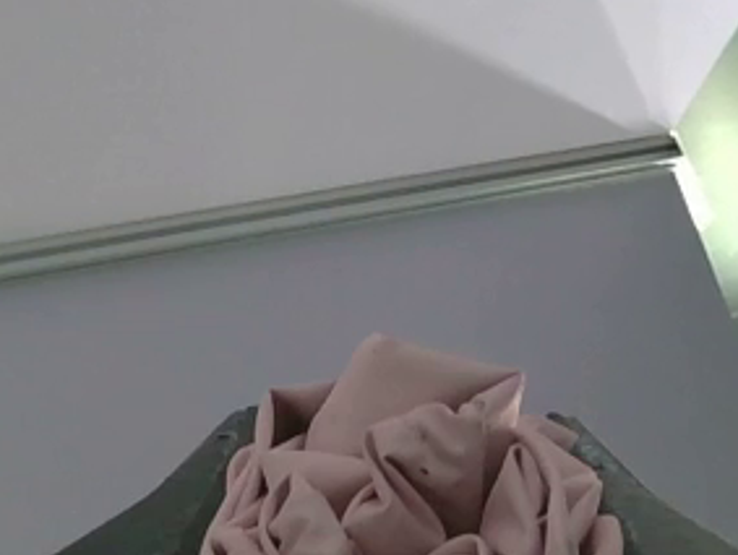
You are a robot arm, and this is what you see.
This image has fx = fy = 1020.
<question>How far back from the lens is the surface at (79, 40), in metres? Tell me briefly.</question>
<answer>Looks like 0.743 m.</answer>
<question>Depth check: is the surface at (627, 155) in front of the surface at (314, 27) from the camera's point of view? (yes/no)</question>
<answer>No.</answer>
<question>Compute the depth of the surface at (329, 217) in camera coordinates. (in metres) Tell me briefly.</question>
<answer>Approximately 1.057 m.</answer>
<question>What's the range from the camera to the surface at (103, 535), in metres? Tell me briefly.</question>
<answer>0.098 m from the camera.</answer>
